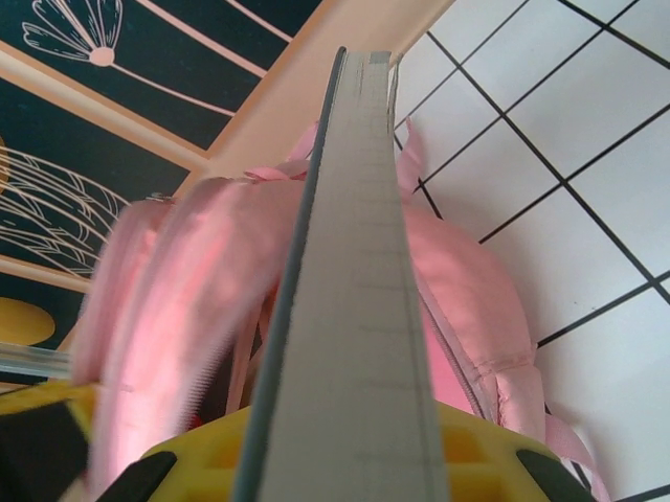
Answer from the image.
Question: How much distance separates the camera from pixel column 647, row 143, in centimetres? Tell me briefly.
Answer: Looks like 28.9 cm.

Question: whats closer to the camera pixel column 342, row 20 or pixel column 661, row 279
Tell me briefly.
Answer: I'd say pixel column 661, row 279.

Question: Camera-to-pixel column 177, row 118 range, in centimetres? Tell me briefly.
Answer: Its depth is about 56.1 cm.

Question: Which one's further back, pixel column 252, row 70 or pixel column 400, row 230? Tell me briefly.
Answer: Pixel column 252, row 70 sits farther back.

